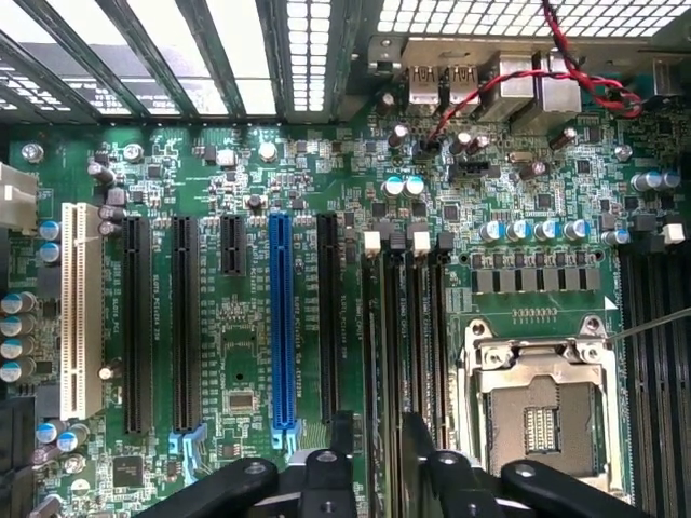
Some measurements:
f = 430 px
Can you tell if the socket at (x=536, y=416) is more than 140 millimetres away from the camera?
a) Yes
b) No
a
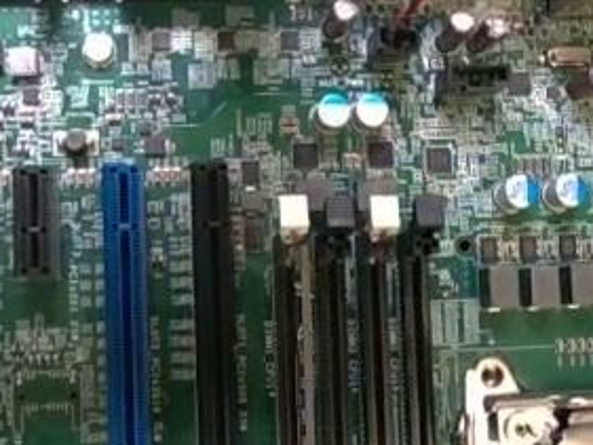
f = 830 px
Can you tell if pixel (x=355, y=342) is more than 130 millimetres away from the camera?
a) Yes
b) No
a
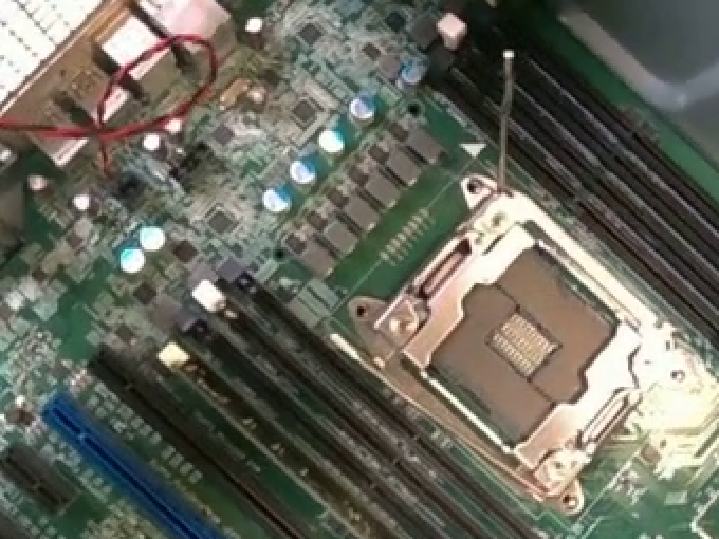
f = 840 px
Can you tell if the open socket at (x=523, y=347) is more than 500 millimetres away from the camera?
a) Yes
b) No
b
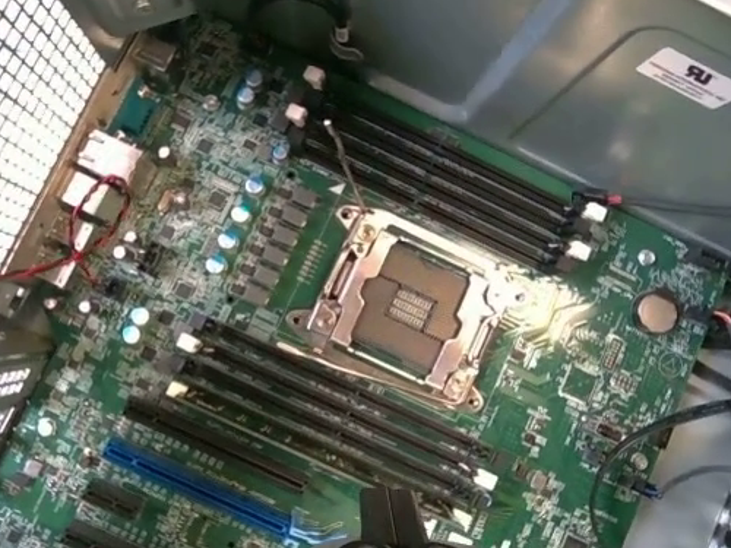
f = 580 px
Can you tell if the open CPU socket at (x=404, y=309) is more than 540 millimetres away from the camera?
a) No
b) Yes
a
